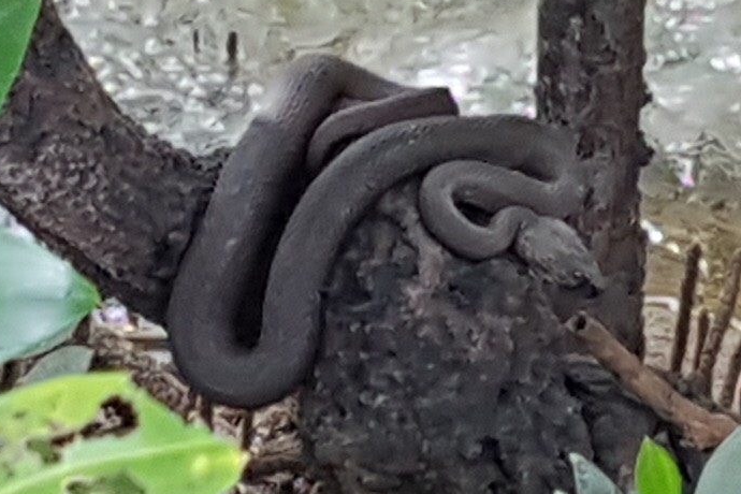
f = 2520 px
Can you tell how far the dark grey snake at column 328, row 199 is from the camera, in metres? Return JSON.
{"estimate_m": 1.01}
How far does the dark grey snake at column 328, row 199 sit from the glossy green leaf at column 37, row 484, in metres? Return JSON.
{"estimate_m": 0.41}
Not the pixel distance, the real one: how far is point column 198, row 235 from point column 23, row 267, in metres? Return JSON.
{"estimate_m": 0.37}
